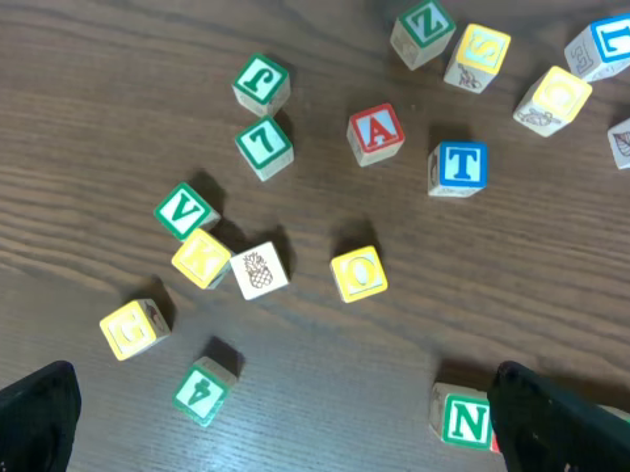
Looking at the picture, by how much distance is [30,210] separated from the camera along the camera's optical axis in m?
0.313

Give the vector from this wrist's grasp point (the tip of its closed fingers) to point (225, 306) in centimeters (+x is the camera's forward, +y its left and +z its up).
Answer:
(21.0, 5.7, -1.7)

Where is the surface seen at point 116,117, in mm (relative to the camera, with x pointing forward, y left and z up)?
(322, 156, 93)

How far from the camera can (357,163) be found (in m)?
0.319

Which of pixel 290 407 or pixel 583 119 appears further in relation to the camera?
pixel 583 119

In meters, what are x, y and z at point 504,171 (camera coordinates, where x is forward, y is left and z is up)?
(0.319, -0.136, 0.047)

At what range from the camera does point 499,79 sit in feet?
1.075

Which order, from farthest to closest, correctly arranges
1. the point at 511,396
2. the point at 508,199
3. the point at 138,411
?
the point at 508,199, the point at 138,411, the point at 511,396

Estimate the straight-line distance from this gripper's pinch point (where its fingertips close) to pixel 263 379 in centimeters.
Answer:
21.6

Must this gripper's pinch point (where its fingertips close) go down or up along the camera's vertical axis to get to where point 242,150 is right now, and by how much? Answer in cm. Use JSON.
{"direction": "up", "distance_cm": 9.2}

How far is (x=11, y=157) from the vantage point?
318 mm

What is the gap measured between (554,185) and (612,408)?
0.504 feet

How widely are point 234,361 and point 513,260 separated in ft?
0.688

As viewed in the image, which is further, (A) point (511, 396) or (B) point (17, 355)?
(B) point (17, 355)

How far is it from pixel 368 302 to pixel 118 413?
196mm

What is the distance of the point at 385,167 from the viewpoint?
0.318 m

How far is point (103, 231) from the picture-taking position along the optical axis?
31.1 centimetres

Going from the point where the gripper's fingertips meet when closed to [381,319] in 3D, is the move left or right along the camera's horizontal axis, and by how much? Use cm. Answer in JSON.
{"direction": "right", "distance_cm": 5.5}

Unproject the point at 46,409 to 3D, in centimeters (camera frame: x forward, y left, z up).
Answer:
(8.1, 5.4, -3.5)

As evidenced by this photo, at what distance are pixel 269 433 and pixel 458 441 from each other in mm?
123

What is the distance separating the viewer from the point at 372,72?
0.328 metres

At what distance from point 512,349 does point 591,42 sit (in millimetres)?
215

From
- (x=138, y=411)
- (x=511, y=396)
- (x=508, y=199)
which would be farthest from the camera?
(x=508, y=199)

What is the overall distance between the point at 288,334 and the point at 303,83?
0.620ft

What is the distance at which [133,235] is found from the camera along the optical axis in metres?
0.311

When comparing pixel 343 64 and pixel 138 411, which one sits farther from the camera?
pixel 343 64

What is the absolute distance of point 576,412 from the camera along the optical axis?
0.072 metres
